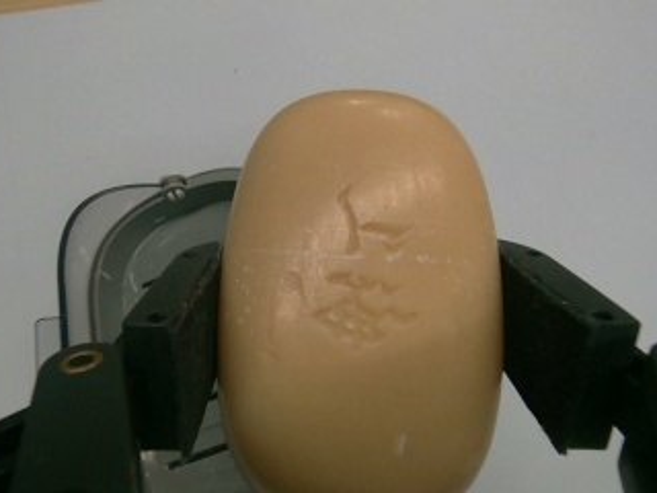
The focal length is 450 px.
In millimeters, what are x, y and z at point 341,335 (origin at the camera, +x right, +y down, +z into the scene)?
(2, 15, 77)

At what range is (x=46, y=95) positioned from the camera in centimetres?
24.1

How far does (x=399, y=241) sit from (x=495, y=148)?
193 mm

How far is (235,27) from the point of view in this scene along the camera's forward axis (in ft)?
0.922

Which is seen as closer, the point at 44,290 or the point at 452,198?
the point at 452,198

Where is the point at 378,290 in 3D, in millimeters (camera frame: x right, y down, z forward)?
(9, 8, 79)

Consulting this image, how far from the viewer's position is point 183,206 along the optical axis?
17.2 cm

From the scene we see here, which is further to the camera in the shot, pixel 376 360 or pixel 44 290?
pixel 44 290

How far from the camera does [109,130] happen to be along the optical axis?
0.233 metres

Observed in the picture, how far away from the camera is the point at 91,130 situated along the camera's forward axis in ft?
0.761

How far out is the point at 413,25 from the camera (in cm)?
29.5

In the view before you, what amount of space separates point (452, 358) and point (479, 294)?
1.3 centimetres

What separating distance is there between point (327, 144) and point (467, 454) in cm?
6.3

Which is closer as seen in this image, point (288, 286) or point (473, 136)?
point (288, 286)

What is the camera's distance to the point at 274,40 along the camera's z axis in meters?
0.278

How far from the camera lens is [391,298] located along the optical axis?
0.078m

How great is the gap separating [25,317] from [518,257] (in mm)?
193

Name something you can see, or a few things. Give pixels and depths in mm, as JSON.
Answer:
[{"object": "grey oval plastic soap dish", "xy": [142, 241], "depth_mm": 171}]
